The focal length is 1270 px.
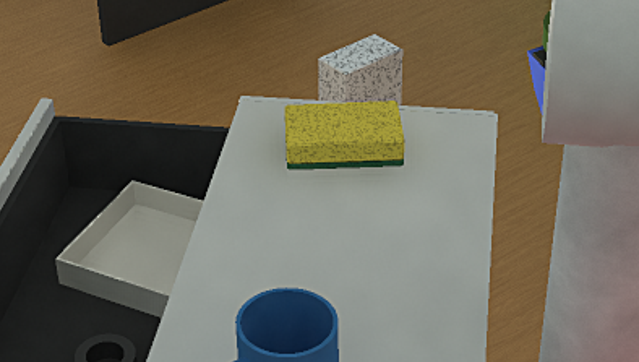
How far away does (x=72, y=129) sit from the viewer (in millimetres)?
1222

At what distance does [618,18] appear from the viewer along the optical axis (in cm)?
75.6

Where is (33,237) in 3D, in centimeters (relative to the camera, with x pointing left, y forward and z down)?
(26.6, 116.8, 5.3)

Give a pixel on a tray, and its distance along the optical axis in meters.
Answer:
(132, 249), 1.178 meters

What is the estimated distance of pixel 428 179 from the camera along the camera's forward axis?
1085 millimetres

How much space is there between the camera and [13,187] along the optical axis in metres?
1.129

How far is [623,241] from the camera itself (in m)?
0.834

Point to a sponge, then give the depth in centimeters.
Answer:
(344, 135), 109.2 centimeters

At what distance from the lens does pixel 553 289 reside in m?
0.899

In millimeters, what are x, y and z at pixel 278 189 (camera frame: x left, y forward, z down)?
(35, 1076, 7)

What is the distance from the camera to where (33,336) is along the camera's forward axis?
108.6 cm

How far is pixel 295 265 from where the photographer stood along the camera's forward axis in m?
0.994

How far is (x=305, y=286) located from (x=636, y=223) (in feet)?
0.863
